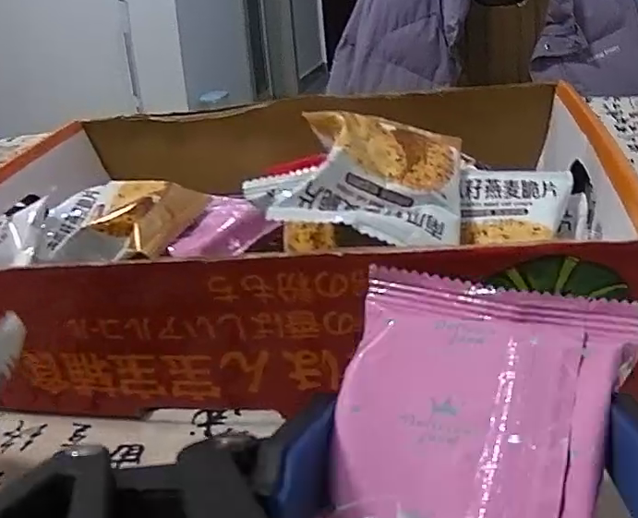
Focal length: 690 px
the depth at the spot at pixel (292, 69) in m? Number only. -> 4.19
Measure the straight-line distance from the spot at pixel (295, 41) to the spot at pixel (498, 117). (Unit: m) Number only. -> 4.16
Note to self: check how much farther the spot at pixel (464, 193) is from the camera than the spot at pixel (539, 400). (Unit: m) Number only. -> 0.12
